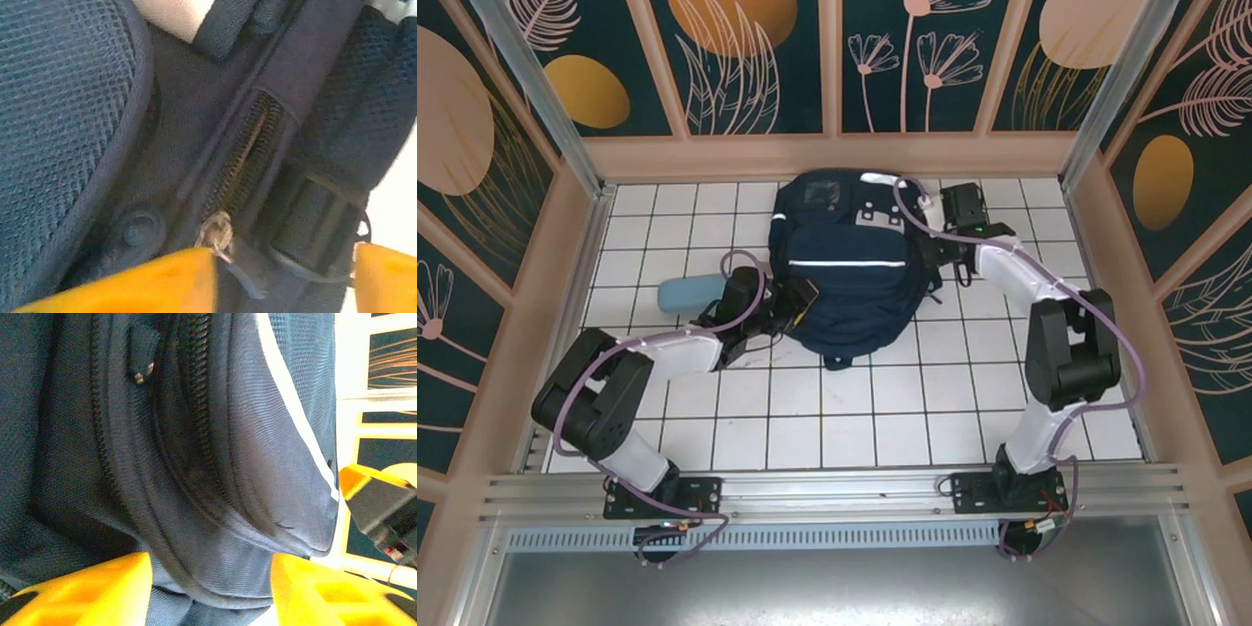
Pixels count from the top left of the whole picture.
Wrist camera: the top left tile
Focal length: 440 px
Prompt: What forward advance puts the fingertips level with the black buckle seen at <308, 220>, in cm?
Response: 4.7

